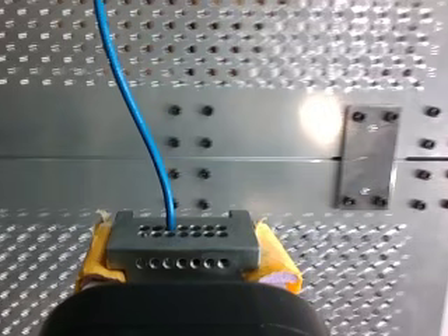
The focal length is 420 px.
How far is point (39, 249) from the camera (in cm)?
42.0
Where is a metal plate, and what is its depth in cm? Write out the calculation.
Position in the image: (370, 158)
Edge pixels: (360, 208), (373, 107)
Size in the image = √((373 − 360)² + (208 − 107)²) = 102 px
Physical size ≈ 9.7 cm
Depth = focal length × physical size ÷ size in the image = 420 × 9.7 ÷ 102 = 39.9 cm
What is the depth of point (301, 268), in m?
0.427
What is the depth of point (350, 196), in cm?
40.8
